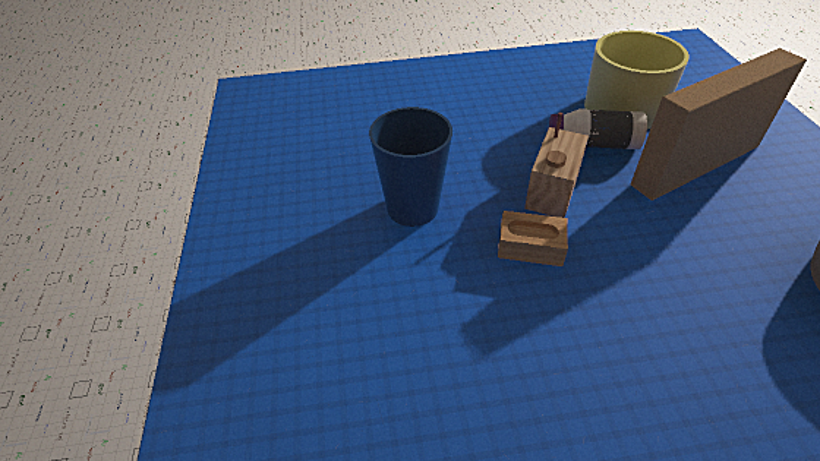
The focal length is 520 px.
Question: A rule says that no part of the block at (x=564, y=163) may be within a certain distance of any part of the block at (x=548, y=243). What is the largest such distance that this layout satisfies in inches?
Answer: 1.0

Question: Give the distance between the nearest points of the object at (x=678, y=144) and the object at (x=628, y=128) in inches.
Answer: 1.2

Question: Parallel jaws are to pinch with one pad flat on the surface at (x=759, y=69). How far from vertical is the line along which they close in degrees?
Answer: 1

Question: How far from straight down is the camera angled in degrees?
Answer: 43

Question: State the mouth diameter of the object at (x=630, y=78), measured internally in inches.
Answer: 3.8

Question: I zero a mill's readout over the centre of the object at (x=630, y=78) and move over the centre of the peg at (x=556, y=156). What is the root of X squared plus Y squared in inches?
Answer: 8.5

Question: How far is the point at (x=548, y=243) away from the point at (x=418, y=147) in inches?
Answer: 6.6

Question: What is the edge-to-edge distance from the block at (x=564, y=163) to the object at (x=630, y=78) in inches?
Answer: 4.1

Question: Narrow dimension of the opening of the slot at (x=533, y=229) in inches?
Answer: 0.8

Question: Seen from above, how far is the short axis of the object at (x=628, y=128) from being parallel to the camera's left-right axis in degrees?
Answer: 81

